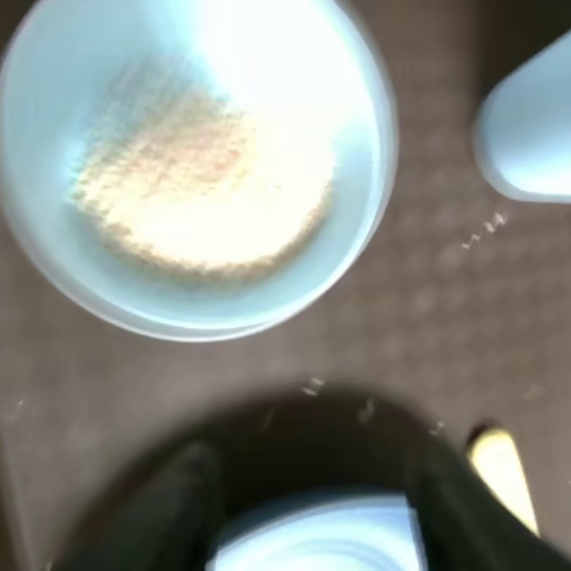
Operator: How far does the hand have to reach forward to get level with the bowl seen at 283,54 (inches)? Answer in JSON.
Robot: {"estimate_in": 5.3}
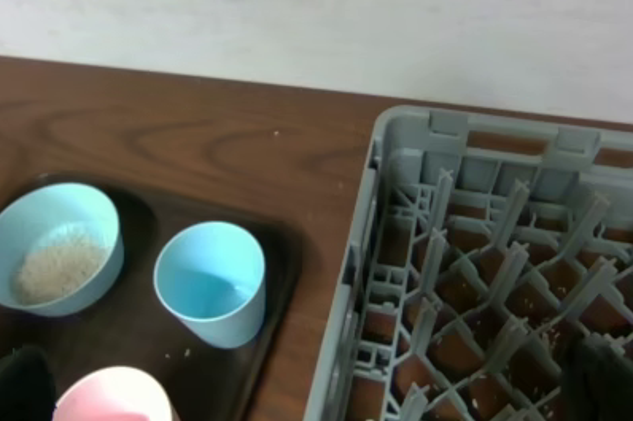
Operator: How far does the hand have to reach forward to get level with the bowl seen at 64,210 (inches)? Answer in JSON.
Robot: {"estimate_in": 13.7}
